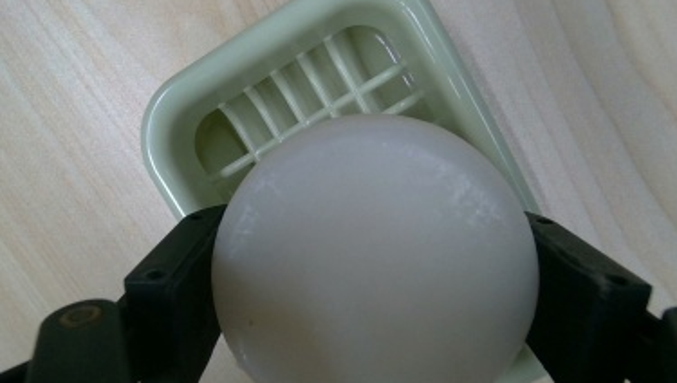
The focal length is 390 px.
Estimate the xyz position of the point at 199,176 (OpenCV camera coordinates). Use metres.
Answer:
(-0.039, -0.004, 0.108)

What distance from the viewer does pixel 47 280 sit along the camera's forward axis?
0.140 metres

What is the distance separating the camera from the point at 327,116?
0.381ft

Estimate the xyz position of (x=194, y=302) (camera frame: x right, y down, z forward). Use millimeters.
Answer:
(-27, 21, 73)

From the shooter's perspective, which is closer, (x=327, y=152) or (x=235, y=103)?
(x=327, y=152)

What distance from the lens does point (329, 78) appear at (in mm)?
114

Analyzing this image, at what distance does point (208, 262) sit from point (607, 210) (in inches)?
5.20

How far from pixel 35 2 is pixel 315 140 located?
122 mm

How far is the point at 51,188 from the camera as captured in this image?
0.444 ft

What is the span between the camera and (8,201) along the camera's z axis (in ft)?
0.446

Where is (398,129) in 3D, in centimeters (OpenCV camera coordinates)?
(1.1, -1.1, 7.3)

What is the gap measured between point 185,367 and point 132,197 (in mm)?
86

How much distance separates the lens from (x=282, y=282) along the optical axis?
2.91 inches

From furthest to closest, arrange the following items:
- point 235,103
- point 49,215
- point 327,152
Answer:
1. point 49,215
2. point 235,103
3. point 327,152

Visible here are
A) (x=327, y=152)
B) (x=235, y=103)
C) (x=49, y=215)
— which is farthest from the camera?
(x=49, y=215)

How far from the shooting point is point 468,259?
7.3 cm

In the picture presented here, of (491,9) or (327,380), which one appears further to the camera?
(491,9)

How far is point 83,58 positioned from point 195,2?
1.68 inches

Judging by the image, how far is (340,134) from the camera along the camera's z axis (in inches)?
2.86

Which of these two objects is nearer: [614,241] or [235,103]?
[235,103]

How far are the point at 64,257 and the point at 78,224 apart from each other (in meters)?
0.014

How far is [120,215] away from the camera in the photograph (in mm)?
137

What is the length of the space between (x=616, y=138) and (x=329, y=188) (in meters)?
0.113
